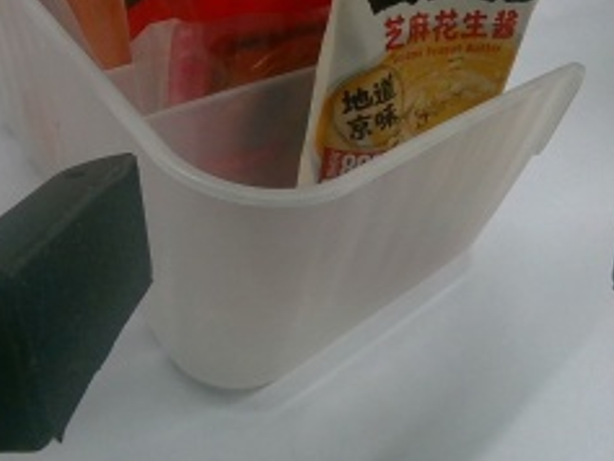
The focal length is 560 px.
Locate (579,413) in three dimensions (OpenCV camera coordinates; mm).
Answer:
(89, 60, 181)

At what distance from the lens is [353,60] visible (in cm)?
14.8

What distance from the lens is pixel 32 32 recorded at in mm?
131

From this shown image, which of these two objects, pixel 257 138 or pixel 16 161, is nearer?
pixel 257 138

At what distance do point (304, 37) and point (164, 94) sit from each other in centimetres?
4.8

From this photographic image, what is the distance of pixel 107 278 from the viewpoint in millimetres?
84

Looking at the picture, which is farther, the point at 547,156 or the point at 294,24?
the point at 547,156

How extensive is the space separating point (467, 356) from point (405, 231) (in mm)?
68

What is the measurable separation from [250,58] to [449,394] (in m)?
0.12

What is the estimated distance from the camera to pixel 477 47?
0.16m

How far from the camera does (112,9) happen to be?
179 mm

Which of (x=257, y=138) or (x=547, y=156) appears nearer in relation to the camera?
(x=257, y=138)

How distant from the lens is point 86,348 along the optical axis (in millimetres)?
80

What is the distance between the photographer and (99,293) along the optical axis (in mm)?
82

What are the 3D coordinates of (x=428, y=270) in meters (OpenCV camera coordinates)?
(0.044, 0.014, 0.200)

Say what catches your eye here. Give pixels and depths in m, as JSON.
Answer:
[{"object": "pouch", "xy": [446, 34], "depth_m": 0.157}]

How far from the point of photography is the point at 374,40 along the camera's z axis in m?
0.15

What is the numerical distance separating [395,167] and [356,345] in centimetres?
9.1
